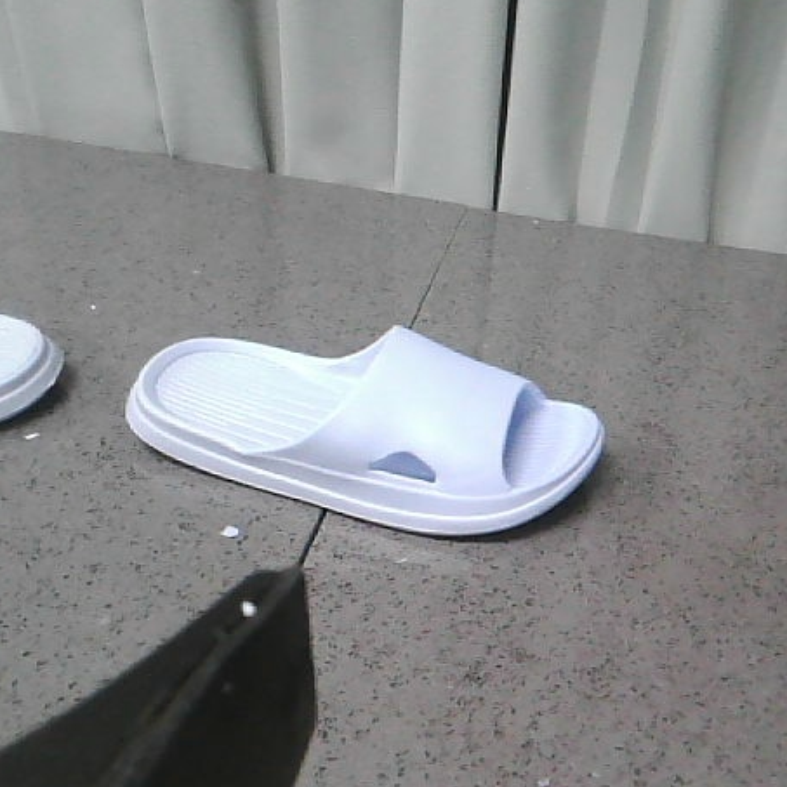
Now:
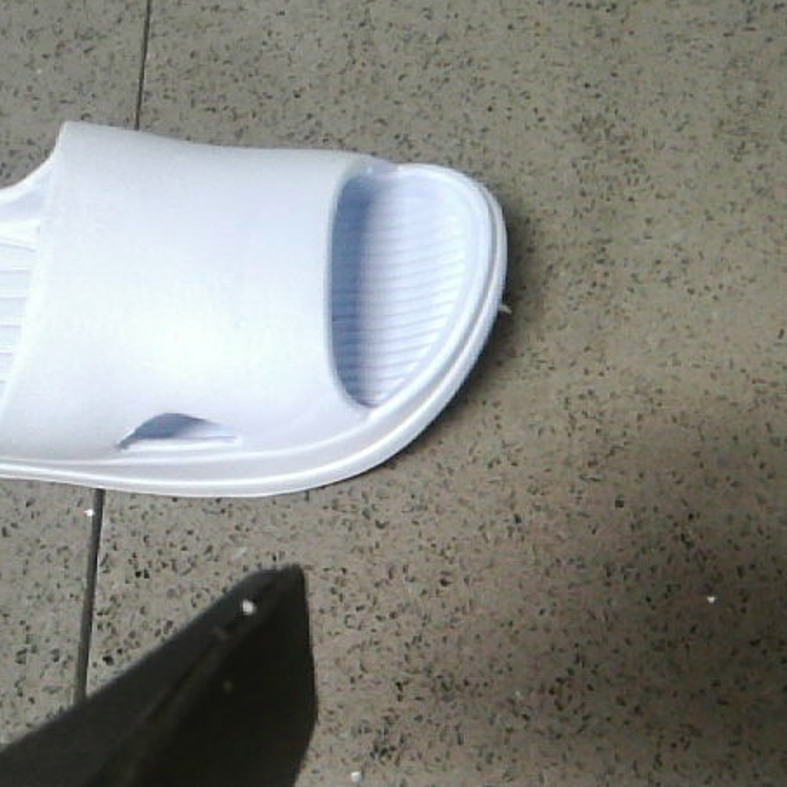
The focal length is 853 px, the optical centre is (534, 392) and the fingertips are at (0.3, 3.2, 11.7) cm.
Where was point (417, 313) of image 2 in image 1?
[546, 458]
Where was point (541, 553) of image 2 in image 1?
[592, 603]
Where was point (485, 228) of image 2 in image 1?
[593, 431]
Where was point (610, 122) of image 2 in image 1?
[662, 427]
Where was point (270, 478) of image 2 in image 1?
[438, 516]
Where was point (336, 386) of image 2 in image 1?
[501, 465]
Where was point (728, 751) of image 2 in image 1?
[701, 731]
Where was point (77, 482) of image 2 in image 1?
[316, 500]
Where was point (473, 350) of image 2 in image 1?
[575, 479]
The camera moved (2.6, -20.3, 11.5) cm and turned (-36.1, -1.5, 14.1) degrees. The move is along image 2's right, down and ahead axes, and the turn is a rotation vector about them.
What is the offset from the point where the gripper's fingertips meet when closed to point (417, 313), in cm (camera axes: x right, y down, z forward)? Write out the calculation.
Same point in image 1: (546, 458)
Lens distortion: small
With the camera's turn undone = (546, 458) rotated by (36.1, 1.5, -14.1) degrees = (515, -137)
Disparity in y = -137 − 313 = -450 px
Pixels from centre = -137 − 392 = -529 px
Depth = (focal length × move down − pixels from centre × move ahead) / disparity = (853 × (-20.3) − (-529) × 11.5) / (-450) = (-17315.9 − (-6083.5)) / (-450) = -11232.4 / (-450) = 25.0 cm
Right of the camera = (x − centre x) × depth / focal length = (417 − 534) × 25.0 / 853 = -3.4 cm
Down from the camera = (y − centre y) × depth / focal length = (313 − 392) × 25.0 / 853 = -2.3 cm
Offset = (right, down, depth) − fingertips = (-3.4, -2.3, 25.0) − (0.3, 3.2, 11.7) = (-3.7, -5.5, 13.3) cm
If I closed now, would that point be between the fingertips? no
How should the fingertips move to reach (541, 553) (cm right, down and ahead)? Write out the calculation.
Same point in image 1: (592, 603)
Lens distortion: small
With the camera's turn undone = (592, 603) rotated by (36.1, 1.5, -14.1) degrees = (601, 24)
Disparity in y = 24 − 553 = -529 px
Pixels from centre = 24 − 392 = -368 px
Depth = (focal length × move down − pixels from centre × move ahead) / disparity = (853 × (-20.3) − (-368) × 11.5) / (-529) = (-17315.9 − (-4232)) / (-529) = -13083.9 / (-529) = 24.7 cm
Right of the camera = (x − centre x) × depth / focal length = (541 − 534) × 24.7 / 853 = 0.2 cm
Down from the camera = (y − centre y) × depth / focal length = (553 − 392) × 24.7 / 853 = 4.7 cm
Offset = (right, down, depth) − fingertips = (0.2, 4.7, 24.7) − (0.3, 3.2, 11.7) = (-0.1, 1.5, 13.0) cm
If I closed now, would that point be between the fingertips? no
